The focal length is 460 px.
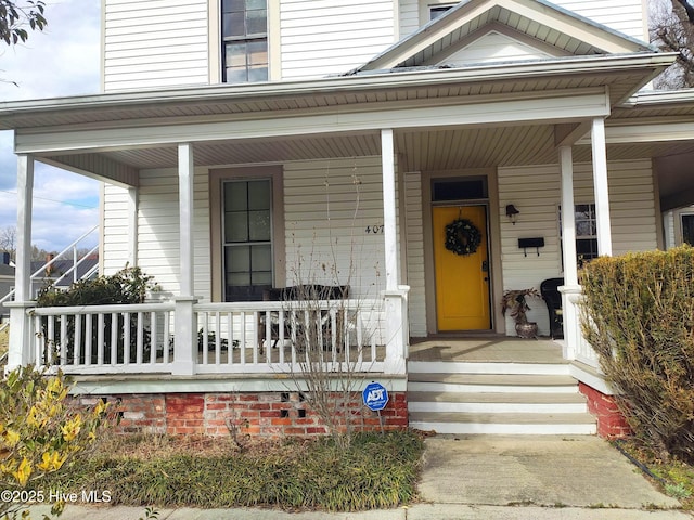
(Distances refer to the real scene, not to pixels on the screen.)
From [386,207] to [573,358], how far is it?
8.65ft

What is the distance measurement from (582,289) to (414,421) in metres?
2.07

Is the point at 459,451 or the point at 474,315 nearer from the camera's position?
the point at 459,451

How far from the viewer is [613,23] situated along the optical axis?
23.5 feet

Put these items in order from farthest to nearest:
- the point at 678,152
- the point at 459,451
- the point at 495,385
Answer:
the point at 678,152 > the point at 495,385 > the point at 459,451

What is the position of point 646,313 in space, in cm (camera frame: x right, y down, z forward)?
(236, 42, 361)

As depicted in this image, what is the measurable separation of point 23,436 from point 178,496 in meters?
1.65

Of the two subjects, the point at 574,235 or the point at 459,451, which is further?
the point at 574,235

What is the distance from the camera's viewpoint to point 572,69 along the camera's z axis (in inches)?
173

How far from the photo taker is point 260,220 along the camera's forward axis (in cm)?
720

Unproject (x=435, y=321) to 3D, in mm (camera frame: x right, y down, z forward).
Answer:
(1411, 979, 7332)

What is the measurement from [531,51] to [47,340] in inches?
265

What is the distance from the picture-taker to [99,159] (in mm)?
6492

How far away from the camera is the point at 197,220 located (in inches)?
281

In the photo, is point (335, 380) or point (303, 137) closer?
point (335, 380)

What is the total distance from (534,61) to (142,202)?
5.95m

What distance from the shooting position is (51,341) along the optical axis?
191 inches

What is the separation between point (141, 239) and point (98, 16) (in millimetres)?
4062

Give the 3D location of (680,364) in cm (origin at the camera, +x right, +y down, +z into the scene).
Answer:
(251, 79, 346)

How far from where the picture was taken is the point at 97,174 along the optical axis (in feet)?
21.2

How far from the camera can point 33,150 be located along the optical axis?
5277mm

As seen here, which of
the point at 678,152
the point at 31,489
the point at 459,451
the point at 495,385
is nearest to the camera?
the point at 31,489

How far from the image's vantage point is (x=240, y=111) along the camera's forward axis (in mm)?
5016
